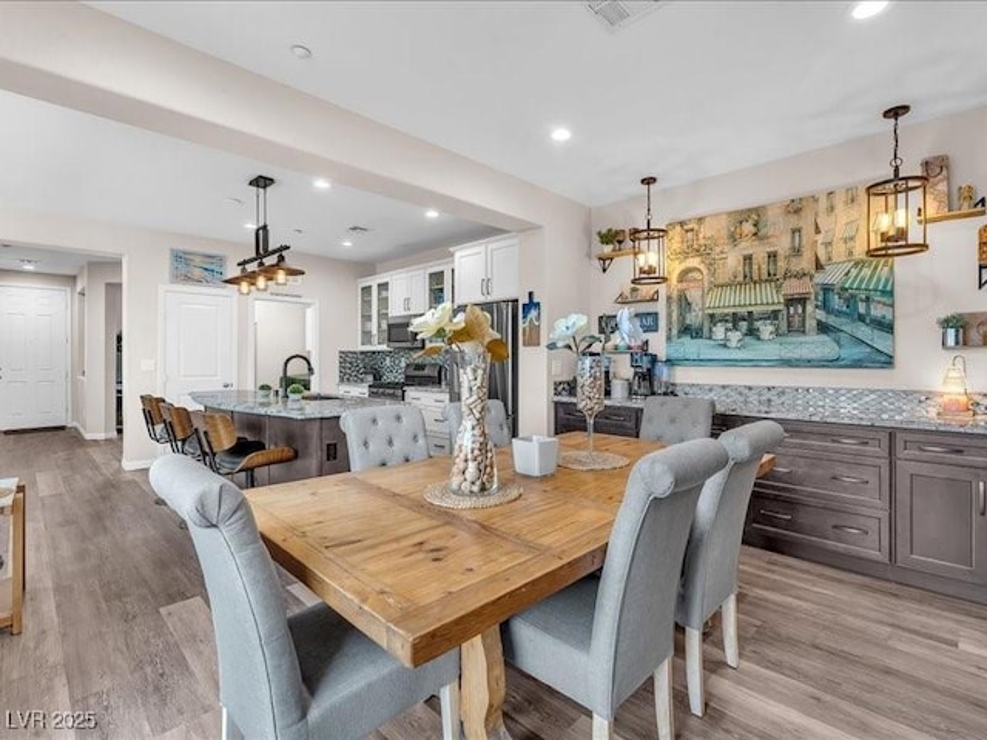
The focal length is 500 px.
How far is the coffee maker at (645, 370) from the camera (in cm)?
416.0
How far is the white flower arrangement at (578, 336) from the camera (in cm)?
213.3
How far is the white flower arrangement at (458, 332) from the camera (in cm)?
169.1
